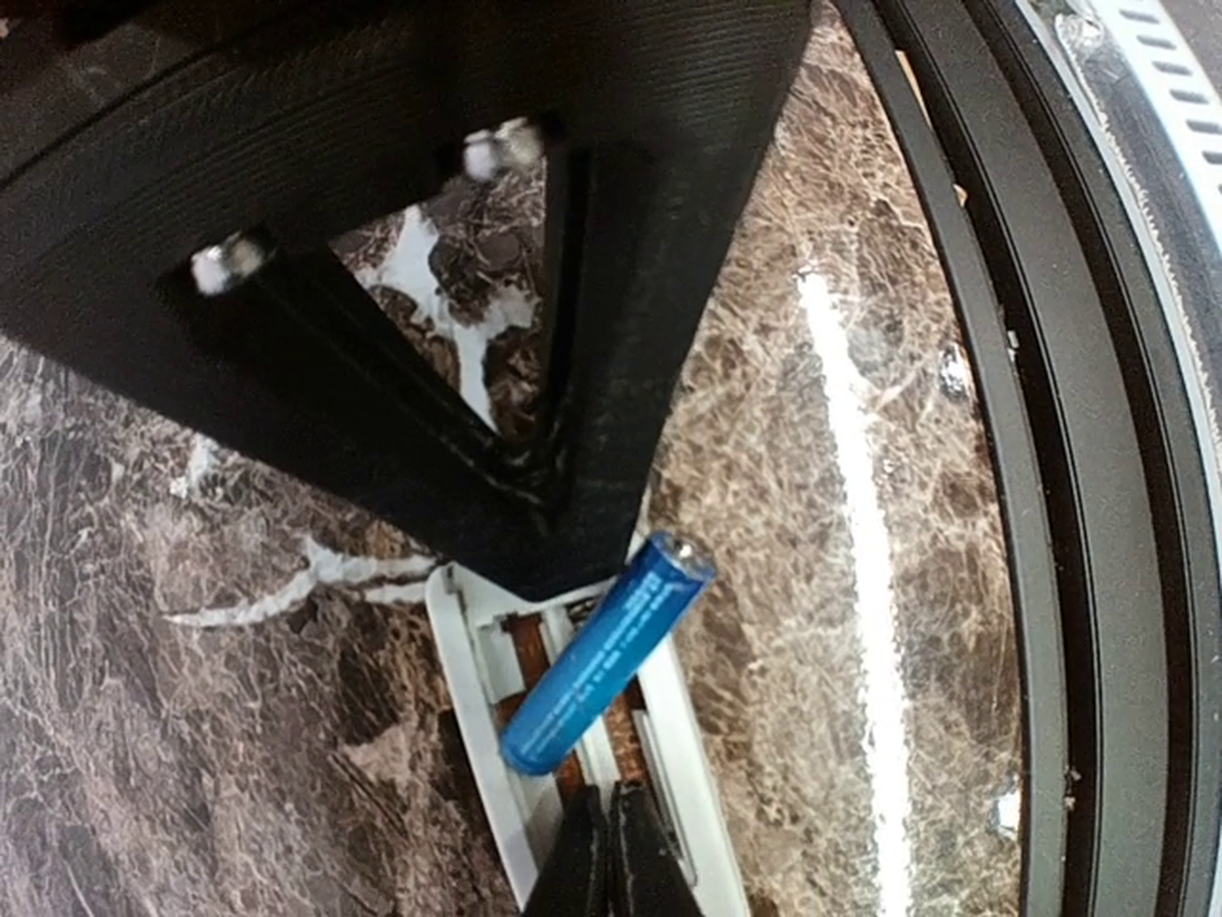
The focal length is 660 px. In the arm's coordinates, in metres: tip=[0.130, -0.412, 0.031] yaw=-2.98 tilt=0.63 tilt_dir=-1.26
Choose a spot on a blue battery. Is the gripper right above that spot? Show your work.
Blue battery: pixel (669, 574)
Where the gripper would land: (621, 777)
Offset right in the picture ≈ 0.010 m
Offset up in the picture ≈ 0.037 m
Picture right, in the arm's axes = (cos(yaw), sin(yaw)) = (cos(-2.98), sin(-2.98)) = (-0.987, -0.161)
Picture up, in the arm's axes = (-sin(yaw), cos(yaw)) = (0.161, -0.987)
Move = offset right × picture right + offset up × picture up = 0.010 × (-0.987, -0.161) + 0.037 × (0.161, -0.987) = (-0.004, -0.038) m
Goal = tip + move = (0.130, -0.412) + (-0.004, -0.038) = (0.126, -0.450) m
Length of the move = √((-0.004)² + (-0.038)²) = 0.038 m
Lined up (within 0.02 m)? 0.038 ≥ 0.02, so no
